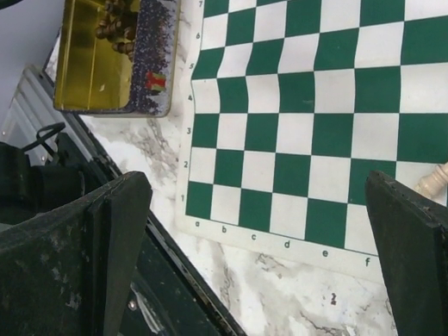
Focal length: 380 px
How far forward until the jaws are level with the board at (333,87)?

154 millimeters

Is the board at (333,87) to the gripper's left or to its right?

right

